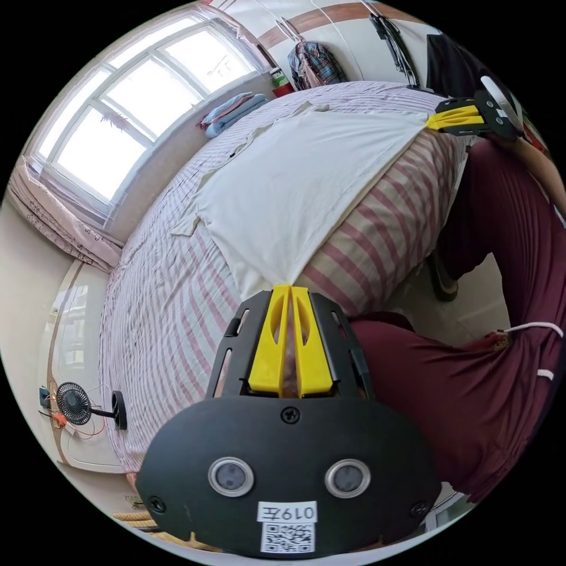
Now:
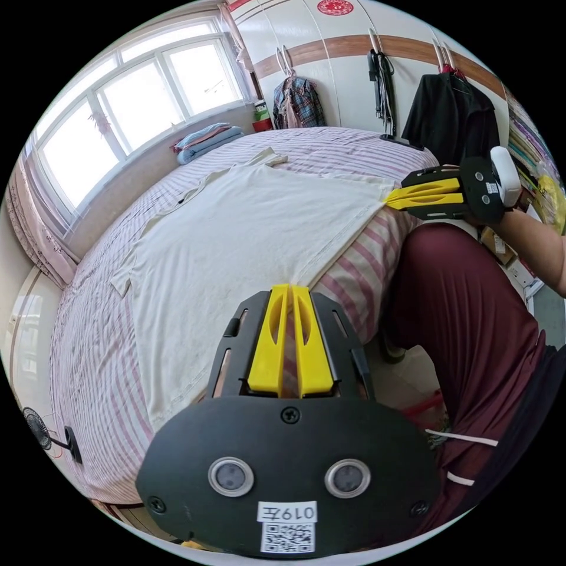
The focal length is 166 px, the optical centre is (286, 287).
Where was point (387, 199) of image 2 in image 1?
[426, 123]
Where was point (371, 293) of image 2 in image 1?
[430, 186]
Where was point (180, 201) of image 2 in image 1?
[232, 155]
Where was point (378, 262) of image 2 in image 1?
[430, 162]
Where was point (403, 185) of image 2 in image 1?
[436, 111]
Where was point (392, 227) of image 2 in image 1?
[434, 144]
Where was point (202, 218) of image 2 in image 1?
[265, 155]
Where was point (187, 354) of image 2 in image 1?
[285, 233]
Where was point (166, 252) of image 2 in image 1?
[235, 185]
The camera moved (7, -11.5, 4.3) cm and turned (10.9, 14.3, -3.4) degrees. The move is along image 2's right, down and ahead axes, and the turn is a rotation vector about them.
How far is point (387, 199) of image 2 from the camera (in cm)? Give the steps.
In image 1: (426, 123)
Lens distortion: too large to triangulate
Estimated depth ≈ 21.5 cm
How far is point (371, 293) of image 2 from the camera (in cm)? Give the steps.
In image 1: (430, 186)
Lens distortion: too large to triangulate
Estimated depth ≈ 20.3 cm
